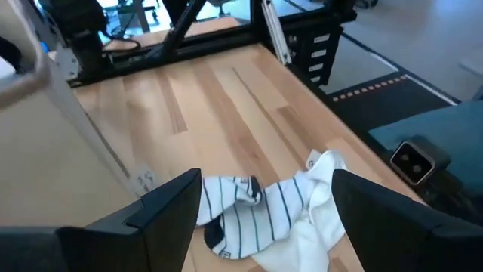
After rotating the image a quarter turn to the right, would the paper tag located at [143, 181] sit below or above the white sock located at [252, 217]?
above
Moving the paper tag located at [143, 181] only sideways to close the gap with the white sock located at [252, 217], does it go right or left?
right
